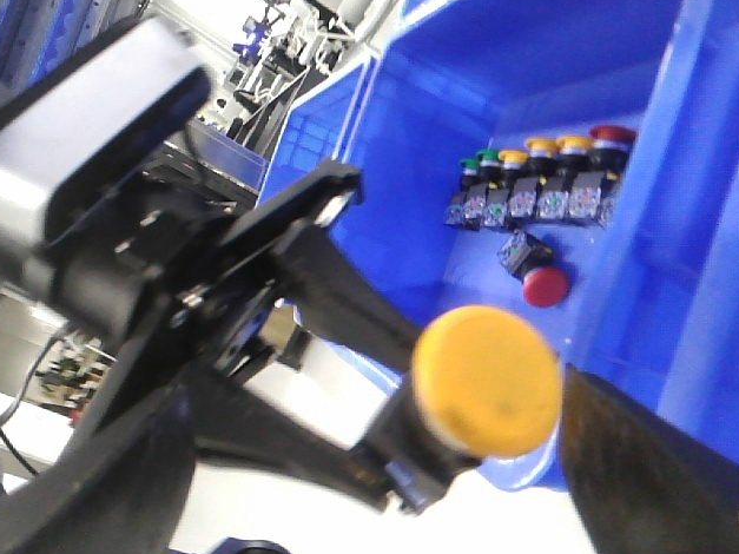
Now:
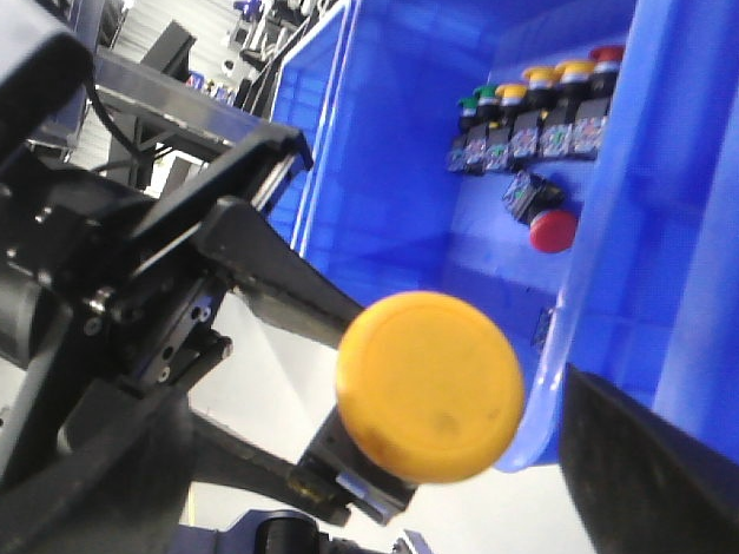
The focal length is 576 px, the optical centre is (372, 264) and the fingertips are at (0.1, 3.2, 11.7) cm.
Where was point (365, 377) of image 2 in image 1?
[444, 367]
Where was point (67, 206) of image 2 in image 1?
[174, 211]
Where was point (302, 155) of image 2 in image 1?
[358, 190]
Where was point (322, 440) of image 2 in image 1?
[380, 430]
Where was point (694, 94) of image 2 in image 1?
[698, 171]
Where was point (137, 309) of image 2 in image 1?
[225, 305]
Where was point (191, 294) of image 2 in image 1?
[256, 301]
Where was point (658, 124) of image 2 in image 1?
[664, 194]
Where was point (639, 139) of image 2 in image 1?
[646, 206]
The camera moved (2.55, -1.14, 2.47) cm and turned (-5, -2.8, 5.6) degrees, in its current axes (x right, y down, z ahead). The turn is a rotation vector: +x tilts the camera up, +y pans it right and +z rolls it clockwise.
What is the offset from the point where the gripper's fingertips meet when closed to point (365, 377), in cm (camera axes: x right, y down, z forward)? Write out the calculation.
In image 1: (444, 367)
Lens distortion: small
With the camera's turn undone = (444, 367) rotated by (5, 2.8, -5.6) degrees = (479, 308)
Disparity in x = 479 − 365 = 114 px
Pixels from centre = 479 − 372 = 107 px
Depth = (focal length × move right − pixels from centre × move ahead) / disparity = (576 × 2.55 − 107 × 2.47) / 114 = (1468.8 − 264.29) / 114 = 1204.51 / 114 = 10.6 cm
Right of the camera = (x − centre x) × depth / focal length = (365 − 372) × 10.6 / 576 = -0.1 cm
Down from the camera = (y − centre y) × depth / focal length = (377 − 264) × 10.6 / 576 = 2.1 cm
Offset = (right, down, depth) − fingertips = (-0.1, 2.1, 10.6) − (0.1, 3.2, 11.7) = (-0.2, -1.1, -1.1) cm
Between the fingers? maybe
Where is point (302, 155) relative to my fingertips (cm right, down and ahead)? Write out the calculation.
In image 1: (358, 190)
Lens distortion: small
With the camera's turn undone = (358, 190) rotated by (5, 2.8, -5.6) degrees = (376, 139)
Disparity in x = 376 − 302 = 74 px
Pixels from centre = 376 − 372 = 4 px
Depth = (focal length × move right − pixels from centre × move ahead) / disparity = (576 × 2.55 − 4 × 2.47) / 74 = (1468.8 − 9.88) / 74 = 1458.92 / 74 = 19.7 cm
Right of the camera = (x − centre x) × depth / focal length = (302 − 372) × 19.7 / 576 = -2.4 cm
Down from the camera = (y − centre y) × depth / focal length = (155 − 264) × 19.7 / 576 = -3.7 cm
Offset = (right, down, depth) − fingertips = (-2.4, -3.7, 19.7) − (0.1, 3.2, 11.7) = (-2.5, -6.9, 8.0) cm
Between the fingers? no
